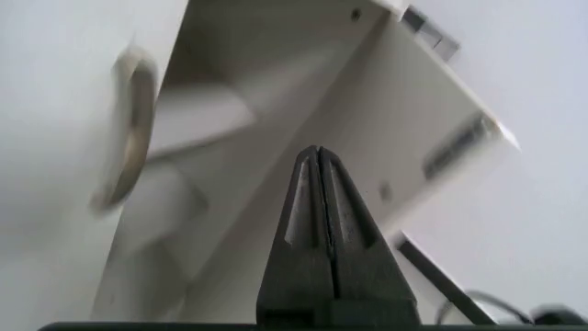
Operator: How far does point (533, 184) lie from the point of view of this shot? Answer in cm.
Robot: 75.4 cm
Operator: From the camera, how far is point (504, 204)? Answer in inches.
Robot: 29.6 in
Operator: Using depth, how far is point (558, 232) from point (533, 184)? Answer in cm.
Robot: 12.6 cm
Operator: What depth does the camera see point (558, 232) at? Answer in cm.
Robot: 72.5 cm
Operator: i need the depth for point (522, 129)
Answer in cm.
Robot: 76.7 cm
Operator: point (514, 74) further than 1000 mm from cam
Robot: No
